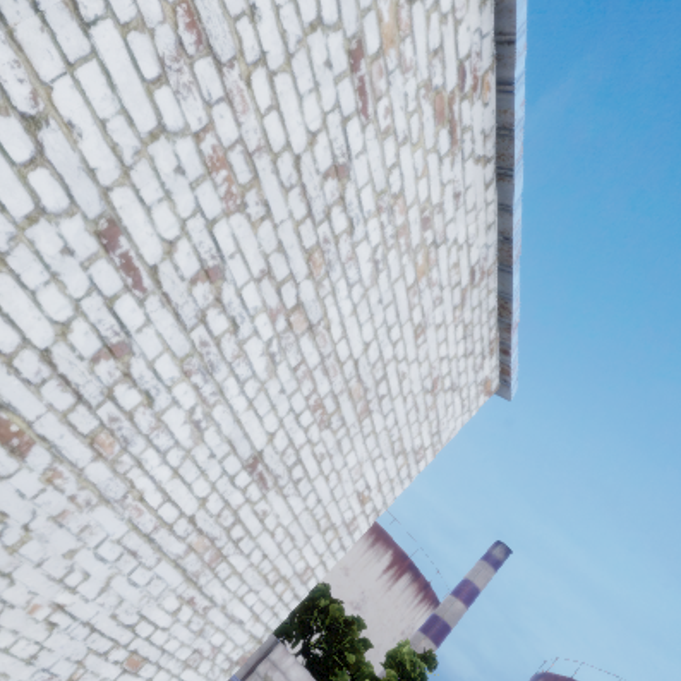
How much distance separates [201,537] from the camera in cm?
715

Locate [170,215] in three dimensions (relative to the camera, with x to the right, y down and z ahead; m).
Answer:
(-1.62, -1.15, 5.28)

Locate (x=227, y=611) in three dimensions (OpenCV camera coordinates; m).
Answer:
(-1.82, 4.38, 8.20)

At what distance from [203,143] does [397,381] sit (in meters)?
5.24

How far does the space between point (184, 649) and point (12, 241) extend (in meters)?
6.55

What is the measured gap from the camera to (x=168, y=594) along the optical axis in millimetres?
7062

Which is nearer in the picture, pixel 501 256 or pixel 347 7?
pixel 347 7

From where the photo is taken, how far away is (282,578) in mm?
9019

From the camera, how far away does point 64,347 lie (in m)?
4.89

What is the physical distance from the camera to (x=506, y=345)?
11.4 m

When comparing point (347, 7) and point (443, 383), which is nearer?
point (347, 7)

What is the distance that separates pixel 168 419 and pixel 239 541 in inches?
108

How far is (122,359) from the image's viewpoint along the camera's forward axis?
5375 millimetres

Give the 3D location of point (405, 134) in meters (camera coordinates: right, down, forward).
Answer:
(0.76, -2.46, 7.30)

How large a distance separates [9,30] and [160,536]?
5321 millimetres

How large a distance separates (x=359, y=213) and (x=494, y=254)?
3.75m

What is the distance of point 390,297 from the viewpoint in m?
8.30

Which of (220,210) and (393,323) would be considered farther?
(393,323)

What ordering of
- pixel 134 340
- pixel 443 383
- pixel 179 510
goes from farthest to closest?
1. pixel 443 383
2. pixel 179 510
3. pixel 134 340

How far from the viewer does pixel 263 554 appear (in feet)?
27.4

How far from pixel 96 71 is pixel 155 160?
0.79m

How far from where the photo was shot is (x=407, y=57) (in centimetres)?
686

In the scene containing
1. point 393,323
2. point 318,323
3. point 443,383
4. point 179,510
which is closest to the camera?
point 179,510
